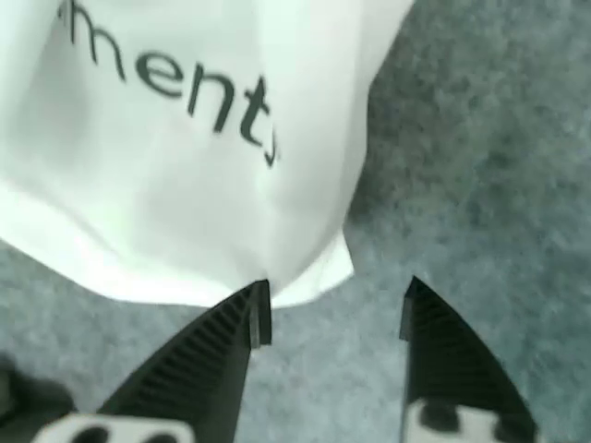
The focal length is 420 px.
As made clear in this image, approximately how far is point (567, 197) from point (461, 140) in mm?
46

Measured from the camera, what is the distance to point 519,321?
166 mm

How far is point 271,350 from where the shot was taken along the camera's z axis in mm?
165

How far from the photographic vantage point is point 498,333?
0.550ft

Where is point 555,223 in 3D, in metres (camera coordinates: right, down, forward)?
(0.093, 0.001, 0.145)

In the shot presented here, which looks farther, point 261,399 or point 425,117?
point 261,399

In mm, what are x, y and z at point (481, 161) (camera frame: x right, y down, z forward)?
(61, -18, 132)

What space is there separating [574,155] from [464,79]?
0.047 m

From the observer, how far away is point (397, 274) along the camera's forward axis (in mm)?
151

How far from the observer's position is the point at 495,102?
123mm

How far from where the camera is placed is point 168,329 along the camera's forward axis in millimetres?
159

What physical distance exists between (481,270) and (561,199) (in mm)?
35

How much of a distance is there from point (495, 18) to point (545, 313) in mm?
114

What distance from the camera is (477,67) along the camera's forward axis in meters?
0.118

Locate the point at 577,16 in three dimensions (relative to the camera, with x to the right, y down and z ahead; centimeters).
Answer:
(7.7, -5.4, 11.1)

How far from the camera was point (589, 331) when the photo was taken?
0.170 metres

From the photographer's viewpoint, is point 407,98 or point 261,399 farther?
point 261,399

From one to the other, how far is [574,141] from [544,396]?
4.48 inches

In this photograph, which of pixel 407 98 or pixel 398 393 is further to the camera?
pixel 398 393

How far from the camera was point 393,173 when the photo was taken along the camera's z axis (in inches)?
5.20

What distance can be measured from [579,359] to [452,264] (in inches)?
3.13
